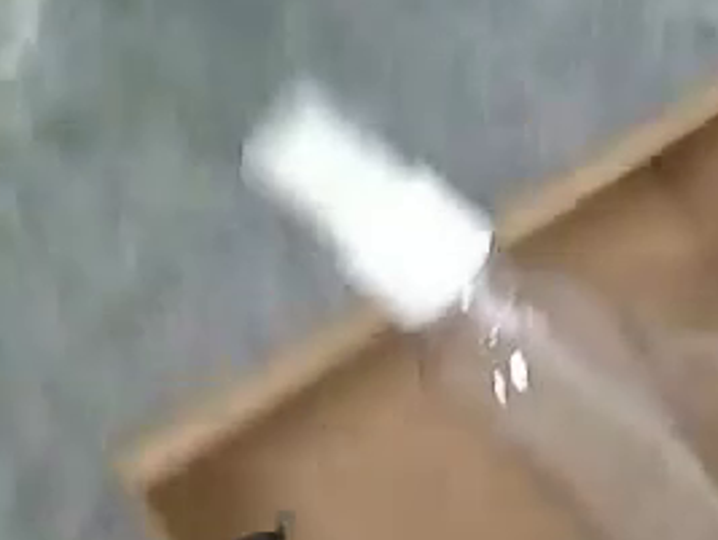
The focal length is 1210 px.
What's the z-distance of point 41,463 from the camera? Measure in centimetres. Roughly is fine.
I'd say 27 centimetres.
is point 523,509 behind point 173,452 depth-wise
yes
From where this photo was taken, how far away is point 601,221? Measure in centimetres. Roughly is fine.
The camera is 30 centimetres from point 601,221.
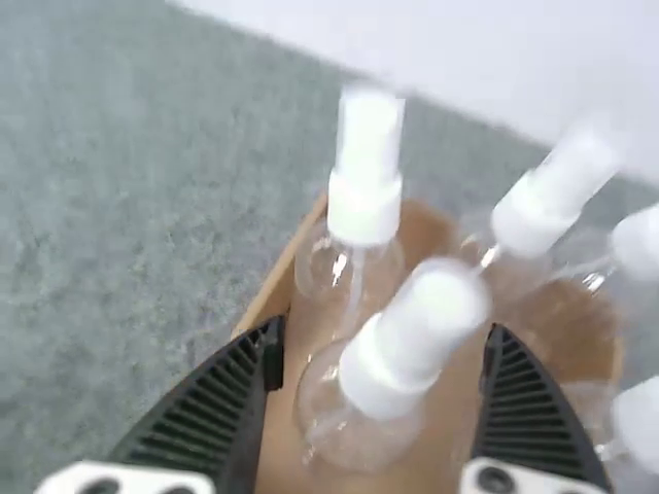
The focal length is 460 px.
What's the z-distance of point 474,472 from the camera? Measure in centimetres. Roughly is fine.
I'd say 7 centimetres.
is point 46,95 behind point 41,326 depth-wise
yes
From where this photo was taken, how far away is point 61,95? Measure in centimetres. Roughly is fine.
The camera is 32 centimetres from point 61,95.
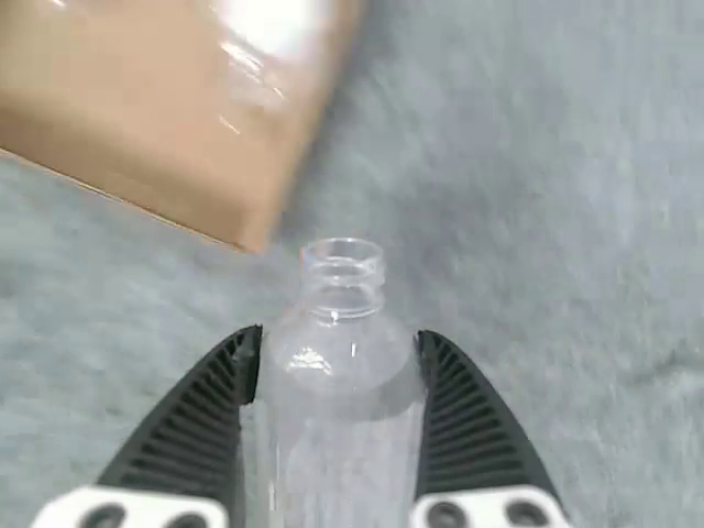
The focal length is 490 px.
What's the z-distance of point 647,437 from the camera? Measure in centimetres. Roughly is fine.
I'd say 32 centimetres.
is point 24,491 behind point 466,465 depth-wise
yes
From where this photo was taken, how far away is point 194,183? Measure in centimetres. Roughly is fine.
The camera is 24 centimetres from point 194,183.
